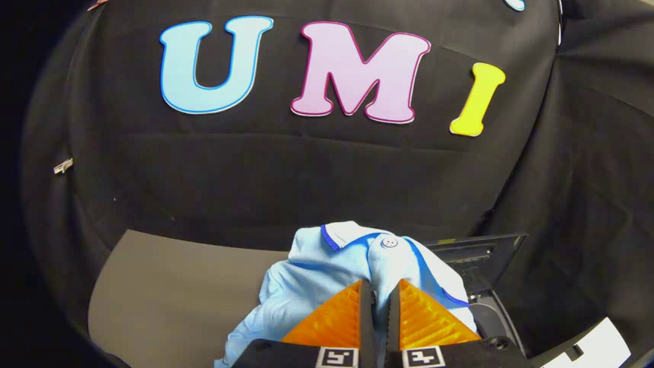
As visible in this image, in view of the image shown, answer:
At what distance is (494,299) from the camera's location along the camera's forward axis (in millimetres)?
488

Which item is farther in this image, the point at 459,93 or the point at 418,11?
the point at 459,93

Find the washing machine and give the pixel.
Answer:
[480, 278]

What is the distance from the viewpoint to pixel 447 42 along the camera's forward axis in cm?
57.1

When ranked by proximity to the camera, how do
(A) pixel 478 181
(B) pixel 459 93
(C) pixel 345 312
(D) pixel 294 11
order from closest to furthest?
(C) pixel 345 312
(D) pixel 294 11
(B) pixel 459 93
(A) pixel 478 181

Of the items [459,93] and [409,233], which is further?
[409,233]

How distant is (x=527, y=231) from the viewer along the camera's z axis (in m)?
0.769

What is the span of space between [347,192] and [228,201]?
1.351 feet

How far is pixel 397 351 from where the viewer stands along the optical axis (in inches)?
2.70

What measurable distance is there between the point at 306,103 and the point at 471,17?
24.47 inches

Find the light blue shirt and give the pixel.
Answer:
(339, 262)

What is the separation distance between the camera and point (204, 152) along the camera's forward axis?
0.714 meters

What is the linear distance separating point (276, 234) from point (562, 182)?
3.638 ft

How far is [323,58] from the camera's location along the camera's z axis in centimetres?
59.6

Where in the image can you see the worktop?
[172, 300]

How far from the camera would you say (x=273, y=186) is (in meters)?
0.793

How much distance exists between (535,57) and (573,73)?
188 mm

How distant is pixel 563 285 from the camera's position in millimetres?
564

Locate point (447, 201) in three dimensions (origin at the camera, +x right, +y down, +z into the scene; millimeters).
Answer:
(458, 81, 878)

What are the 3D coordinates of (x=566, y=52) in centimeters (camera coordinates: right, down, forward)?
(90.7, -63.2, 49.2)
